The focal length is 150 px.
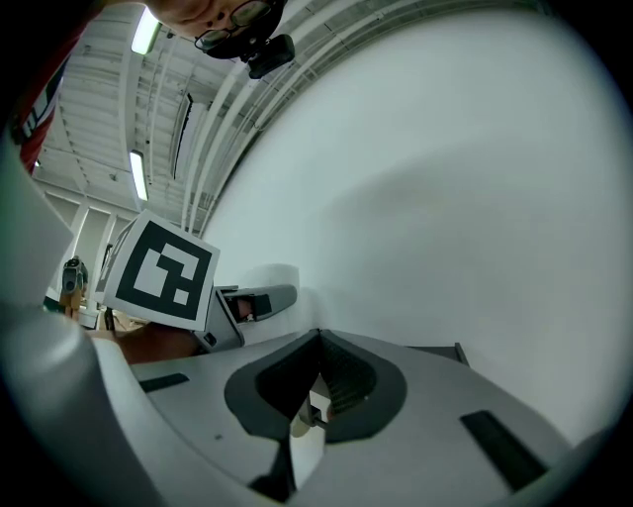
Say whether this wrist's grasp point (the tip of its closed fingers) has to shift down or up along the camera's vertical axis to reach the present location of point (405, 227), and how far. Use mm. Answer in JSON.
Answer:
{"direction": "up", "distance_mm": 89}

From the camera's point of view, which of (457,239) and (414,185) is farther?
(414,185)

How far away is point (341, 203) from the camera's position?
0.868 ft

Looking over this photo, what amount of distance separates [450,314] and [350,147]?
34.8 cm

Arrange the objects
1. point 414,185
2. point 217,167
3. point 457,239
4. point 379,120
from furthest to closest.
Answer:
point 217,167
point 379,120
point 414,185
point 457,239

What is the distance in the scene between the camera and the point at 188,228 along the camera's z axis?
9.321 ft

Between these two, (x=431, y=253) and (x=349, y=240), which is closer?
(x=431, y=253)

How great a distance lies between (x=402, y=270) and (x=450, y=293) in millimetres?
62

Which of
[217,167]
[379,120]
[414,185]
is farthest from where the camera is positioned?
[217,167]

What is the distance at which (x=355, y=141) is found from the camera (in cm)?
27.8

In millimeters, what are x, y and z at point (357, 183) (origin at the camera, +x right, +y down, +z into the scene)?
(70, -127, 249)

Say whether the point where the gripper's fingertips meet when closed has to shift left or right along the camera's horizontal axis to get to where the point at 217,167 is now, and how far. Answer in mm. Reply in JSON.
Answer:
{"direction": "left", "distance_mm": 1285}

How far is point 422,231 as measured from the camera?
0.535 feet

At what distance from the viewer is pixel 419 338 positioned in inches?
5.39

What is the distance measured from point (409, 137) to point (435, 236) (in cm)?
17.8

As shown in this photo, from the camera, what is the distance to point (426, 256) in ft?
0.508

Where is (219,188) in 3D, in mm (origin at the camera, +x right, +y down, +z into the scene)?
(-1350, -893, 1714)

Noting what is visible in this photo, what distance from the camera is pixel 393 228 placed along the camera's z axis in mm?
190

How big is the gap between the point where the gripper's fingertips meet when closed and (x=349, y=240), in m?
0.160

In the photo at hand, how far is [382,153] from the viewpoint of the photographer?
0.737 feet

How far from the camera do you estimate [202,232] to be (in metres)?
2.891

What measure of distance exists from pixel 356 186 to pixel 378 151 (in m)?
0.082

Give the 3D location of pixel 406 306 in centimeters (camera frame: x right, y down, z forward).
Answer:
(10.5, 6.2, 15.7)

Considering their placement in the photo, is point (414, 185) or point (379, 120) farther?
point (379, 120)

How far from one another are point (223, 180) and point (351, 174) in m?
2.001

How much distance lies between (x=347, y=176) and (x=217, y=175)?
2.179 metres

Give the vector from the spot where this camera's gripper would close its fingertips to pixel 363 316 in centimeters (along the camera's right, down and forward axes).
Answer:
(6.8, 3.1, 8.3)
